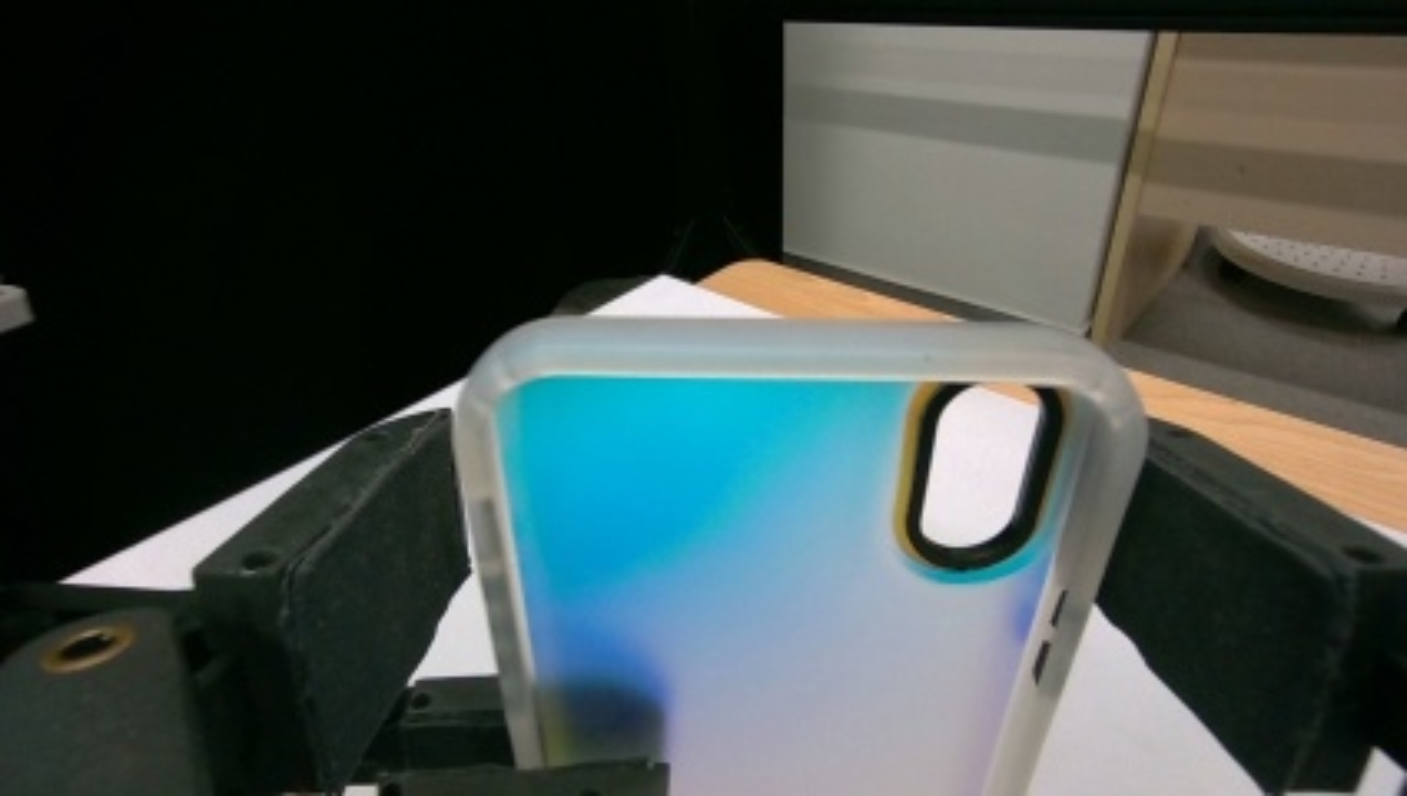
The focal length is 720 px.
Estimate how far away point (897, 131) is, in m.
1.491
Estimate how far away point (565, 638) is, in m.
0.089
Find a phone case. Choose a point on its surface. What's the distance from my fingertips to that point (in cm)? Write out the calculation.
Where the fingertips would meet: at (758, 438), depth ~ 11.2 cm
Phone case: at (748, 638), depth ~ 9.0 cm
Ahead = object depth - fingertip depth = 9.0 - 11.2 = -2.2 cm
Right of the fingertips ~ -0.3 cm
Down from the fingertips ~ 2.4 cm
Distance = sqrt(ahead**2 + right**2 + down**2) = sqrt((-2.2)**2 + (-0.3)**2 + 2.4**2) = 3.3 cm
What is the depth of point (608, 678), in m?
0.093
